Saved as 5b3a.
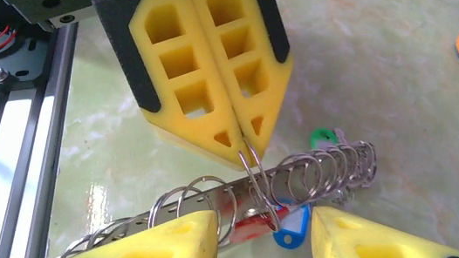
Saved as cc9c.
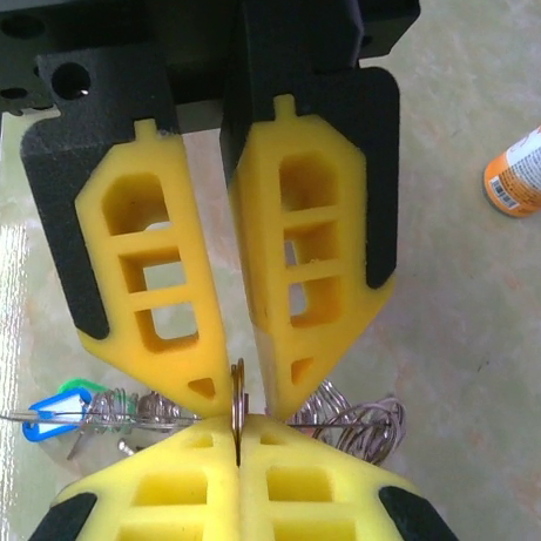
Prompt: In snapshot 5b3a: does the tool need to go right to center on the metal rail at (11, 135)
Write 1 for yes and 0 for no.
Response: 0

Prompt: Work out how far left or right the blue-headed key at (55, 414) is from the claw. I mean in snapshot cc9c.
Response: Left 0.101m

